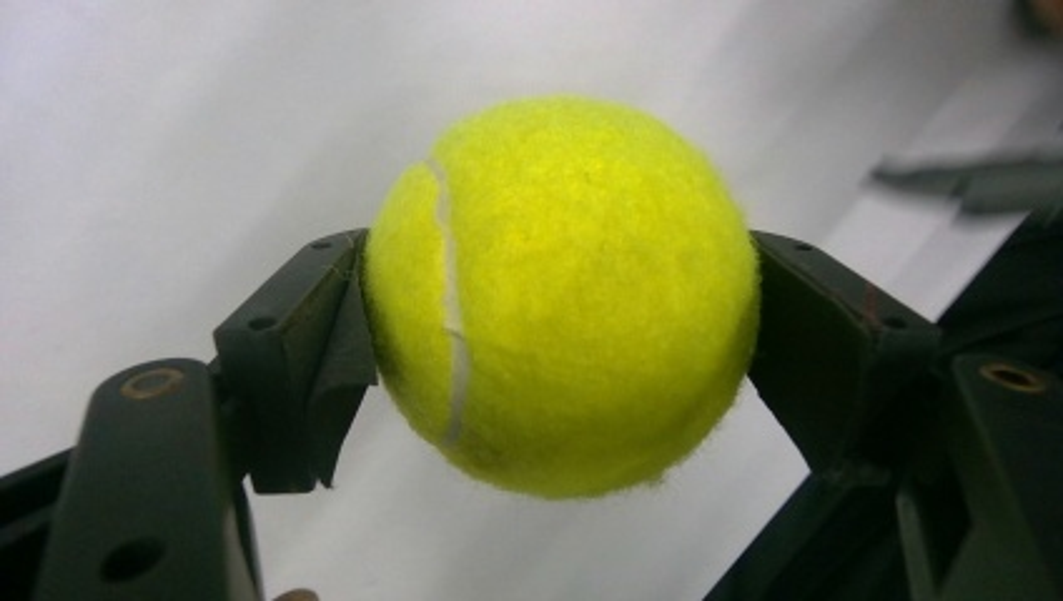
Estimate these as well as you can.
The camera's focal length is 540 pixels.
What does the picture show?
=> A yellow-green tennis ball sits between the two dark jaws of a gripper, above a whitish surface.
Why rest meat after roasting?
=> Resting helps the meat keep its juices when it is cut.
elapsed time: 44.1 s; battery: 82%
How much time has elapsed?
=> 44.1 seconds
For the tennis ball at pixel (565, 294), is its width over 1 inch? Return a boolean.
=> True
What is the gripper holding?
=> It is holding a tennis ball.
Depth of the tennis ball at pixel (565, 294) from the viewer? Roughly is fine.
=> 3 inches from the camera.
